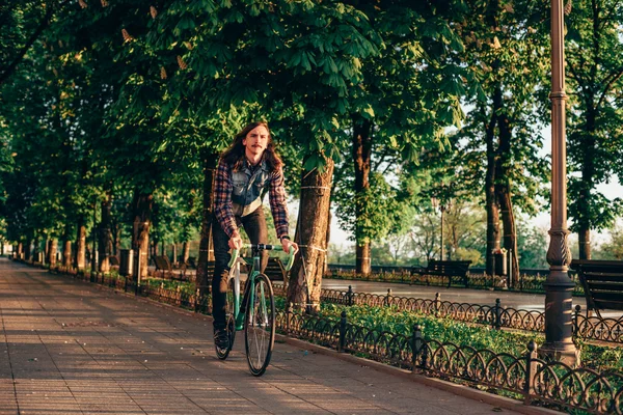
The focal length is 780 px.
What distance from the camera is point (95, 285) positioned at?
26.4 m

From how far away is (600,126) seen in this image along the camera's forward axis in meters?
29.0

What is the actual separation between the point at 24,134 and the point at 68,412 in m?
24.1

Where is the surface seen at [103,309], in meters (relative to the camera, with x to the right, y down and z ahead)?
(-4.14, 2.03, 15.44)

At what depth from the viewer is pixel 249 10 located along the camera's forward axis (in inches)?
367

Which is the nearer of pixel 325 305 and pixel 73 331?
pixel 73 331

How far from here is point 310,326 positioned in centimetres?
992

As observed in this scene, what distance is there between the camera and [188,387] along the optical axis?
6.75m

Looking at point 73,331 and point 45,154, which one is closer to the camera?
point 73,331

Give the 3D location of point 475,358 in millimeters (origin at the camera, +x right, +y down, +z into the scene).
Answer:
(1517, 1401, 7203)

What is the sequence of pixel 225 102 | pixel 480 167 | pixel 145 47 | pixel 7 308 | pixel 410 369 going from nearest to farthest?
pixel 410 369 → pixel 225 102 → pixel 145 47 → pixel 7 308 → pixel 480 167

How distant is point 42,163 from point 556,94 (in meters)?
27.1

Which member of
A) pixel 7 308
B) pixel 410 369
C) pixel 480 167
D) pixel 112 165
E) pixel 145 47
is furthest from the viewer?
pixel 480 167

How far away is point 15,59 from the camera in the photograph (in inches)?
855

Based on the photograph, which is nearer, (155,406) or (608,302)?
(155,406)

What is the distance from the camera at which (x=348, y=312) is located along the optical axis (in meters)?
12.4

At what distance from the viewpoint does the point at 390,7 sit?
436 inches

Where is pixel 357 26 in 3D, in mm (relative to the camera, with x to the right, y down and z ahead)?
(581, -2279, 9766)

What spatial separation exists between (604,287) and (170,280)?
2103cm

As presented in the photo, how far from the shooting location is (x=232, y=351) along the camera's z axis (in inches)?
362

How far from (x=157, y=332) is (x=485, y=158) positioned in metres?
24.0

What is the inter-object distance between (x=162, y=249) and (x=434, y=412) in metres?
62.5

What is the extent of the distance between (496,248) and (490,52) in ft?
57.0
